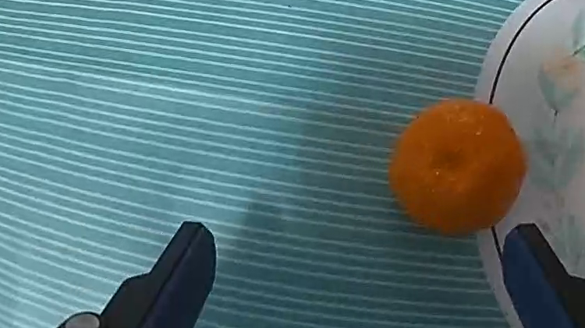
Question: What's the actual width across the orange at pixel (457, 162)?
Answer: That'd be about 3.9cm.

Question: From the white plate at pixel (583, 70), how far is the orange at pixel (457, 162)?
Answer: Looks like 9.2cm.

